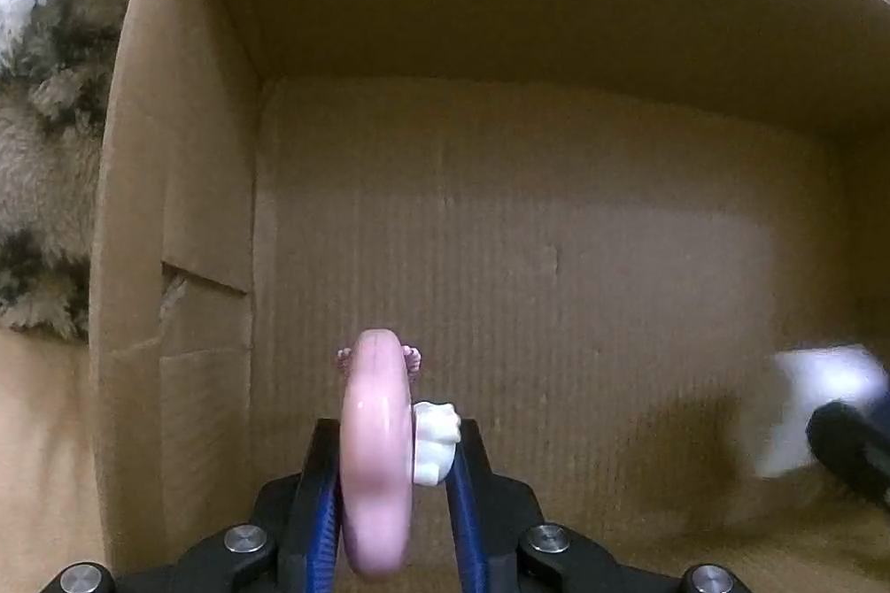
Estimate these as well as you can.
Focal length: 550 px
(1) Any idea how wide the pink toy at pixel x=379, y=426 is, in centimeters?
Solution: 1.3 centimeters
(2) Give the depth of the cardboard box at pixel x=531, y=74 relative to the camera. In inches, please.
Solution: 7.1 inches
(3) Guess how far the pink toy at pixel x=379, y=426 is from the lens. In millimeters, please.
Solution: 90 millimeters
